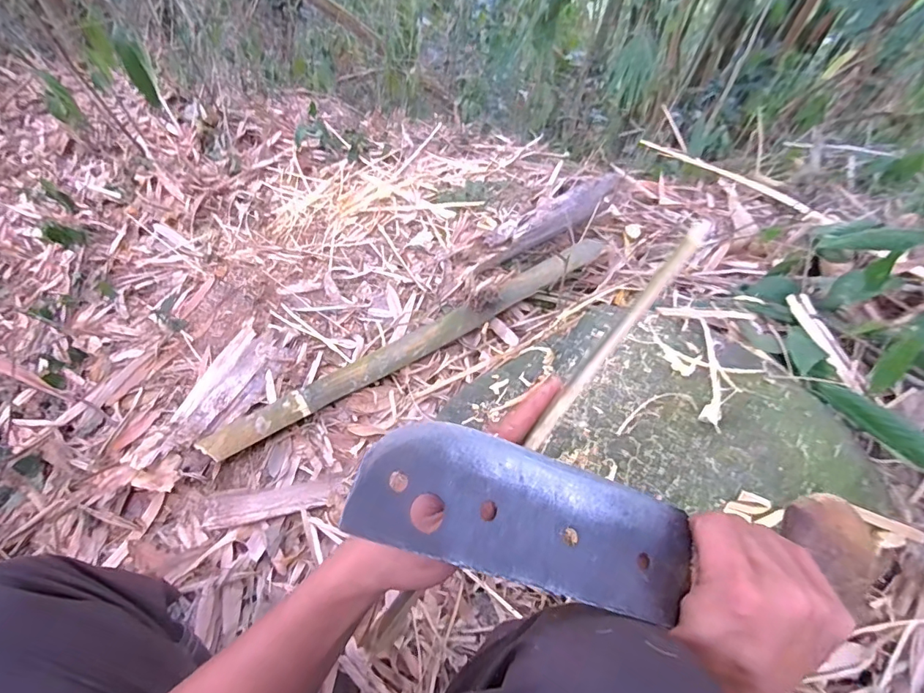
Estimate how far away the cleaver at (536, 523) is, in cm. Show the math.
Edge pixels: (359, 465), (691, 564)
True size ≈ 20.3 cm
Size in pixels = √((691 − 359)² + (564 − 465)²) = 346 px
Focal length ≈ 460 px
Depth = focal length × true size / size in pixels = 460 × 20.3 / 346 = 27.0 cm
